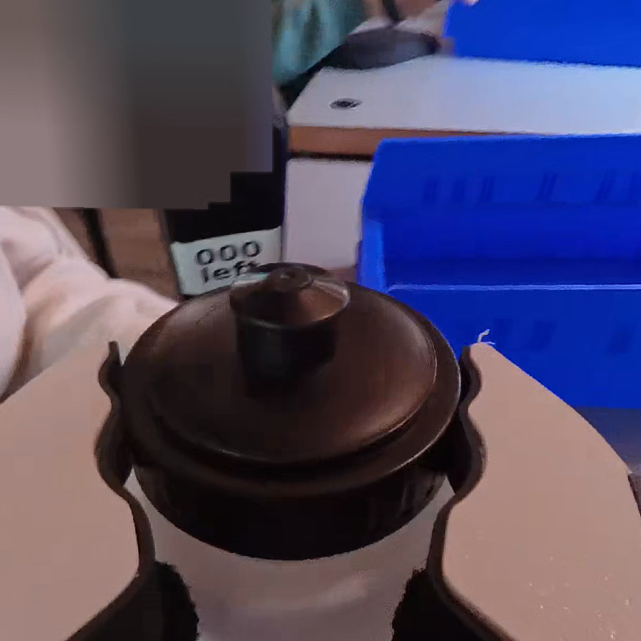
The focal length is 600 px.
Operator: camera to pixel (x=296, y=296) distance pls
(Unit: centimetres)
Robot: 11cm
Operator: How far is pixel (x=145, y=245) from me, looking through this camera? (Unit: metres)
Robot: 1.93m
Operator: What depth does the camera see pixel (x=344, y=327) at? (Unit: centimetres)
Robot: 12cm
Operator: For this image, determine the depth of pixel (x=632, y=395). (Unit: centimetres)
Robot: 38cm
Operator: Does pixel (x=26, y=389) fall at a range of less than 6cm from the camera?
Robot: nope
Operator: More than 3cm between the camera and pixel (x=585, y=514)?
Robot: yep
